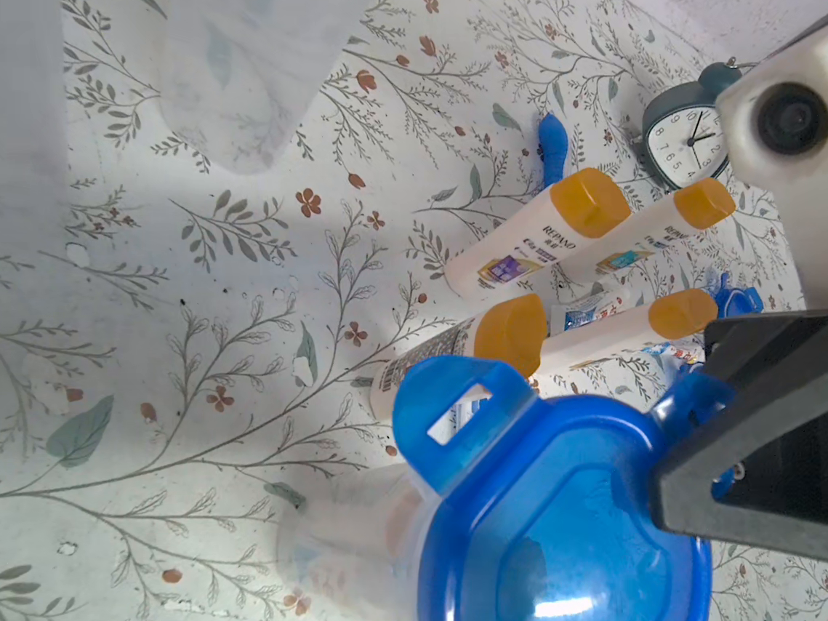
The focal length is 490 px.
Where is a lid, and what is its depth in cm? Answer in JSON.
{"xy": [587, 198], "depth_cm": 25.1}
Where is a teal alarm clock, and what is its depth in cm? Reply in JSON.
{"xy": [683, 137], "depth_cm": 47.2}
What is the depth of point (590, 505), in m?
0.11
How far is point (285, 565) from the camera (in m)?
0.24
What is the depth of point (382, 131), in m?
0.33
